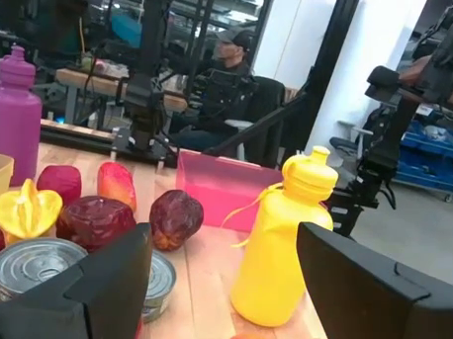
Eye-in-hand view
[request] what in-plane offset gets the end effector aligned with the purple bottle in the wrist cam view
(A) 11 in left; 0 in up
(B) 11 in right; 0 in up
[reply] A
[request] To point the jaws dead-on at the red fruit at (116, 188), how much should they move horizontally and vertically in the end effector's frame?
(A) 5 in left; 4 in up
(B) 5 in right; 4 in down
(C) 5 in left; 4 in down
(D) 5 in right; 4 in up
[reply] C
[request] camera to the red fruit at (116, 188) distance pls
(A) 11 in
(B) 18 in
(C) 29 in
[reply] B
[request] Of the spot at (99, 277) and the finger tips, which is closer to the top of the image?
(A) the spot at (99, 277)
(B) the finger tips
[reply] B
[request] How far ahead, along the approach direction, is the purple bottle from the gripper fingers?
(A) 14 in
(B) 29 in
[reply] A
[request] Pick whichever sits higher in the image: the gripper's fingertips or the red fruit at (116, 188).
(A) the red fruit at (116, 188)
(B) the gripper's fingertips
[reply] A
